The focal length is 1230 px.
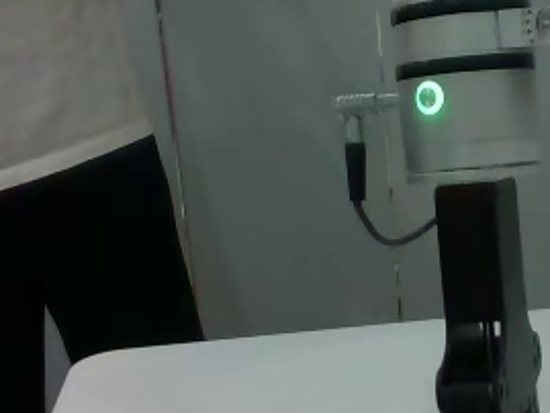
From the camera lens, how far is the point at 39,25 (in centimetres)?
110.0

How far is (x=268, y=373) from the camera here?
79.3cm

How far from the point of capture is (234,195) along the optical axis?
2298 millimetres

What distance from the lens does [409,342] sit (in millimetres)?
829

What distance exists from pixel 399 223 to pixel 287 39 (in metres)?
0.40

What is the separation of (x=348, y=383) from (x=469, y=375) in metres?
0.28

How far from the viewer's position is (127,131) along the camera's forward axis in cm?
118.5

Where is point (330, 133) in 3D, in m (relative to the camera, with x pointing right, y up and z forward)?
(0.100, 0.133, 2.271)

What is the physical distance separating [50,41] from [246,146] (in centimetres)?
118.1

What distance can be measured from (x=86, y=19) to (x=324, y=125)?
1.16 meters

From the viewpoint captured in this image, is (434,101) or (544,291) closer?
(434,101)

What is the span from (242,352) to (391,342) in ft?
0.33

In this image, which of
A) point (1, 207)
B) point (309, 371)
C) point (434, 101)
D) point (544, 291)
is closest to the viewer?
point (434, 101)

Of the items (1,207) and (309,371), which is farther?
(1,207)

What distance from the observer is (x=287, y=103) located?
7.424ft

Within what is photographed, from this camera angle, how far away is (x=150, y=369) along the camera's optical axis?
0.81m

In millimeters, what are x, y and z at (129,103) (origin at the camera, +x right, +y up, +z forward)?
(-136, 98, 1197)

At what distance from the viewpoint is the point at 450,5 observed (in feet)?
1.60

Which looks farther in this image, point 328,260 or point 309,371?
point 328,260

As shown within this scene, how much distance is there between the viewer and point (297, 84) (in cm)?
225.6

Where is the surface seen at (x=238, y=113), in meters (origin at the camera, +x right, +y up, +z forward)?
(-0.067, 0.169, 2.268)

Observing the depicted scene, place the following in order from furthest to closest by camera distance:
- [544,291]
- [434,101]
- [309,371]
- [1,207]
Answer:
[544,291] → [1,207] → [309,371] → [434,101]

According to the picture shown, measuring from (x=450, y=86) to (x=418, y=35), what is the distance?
1.02 inches
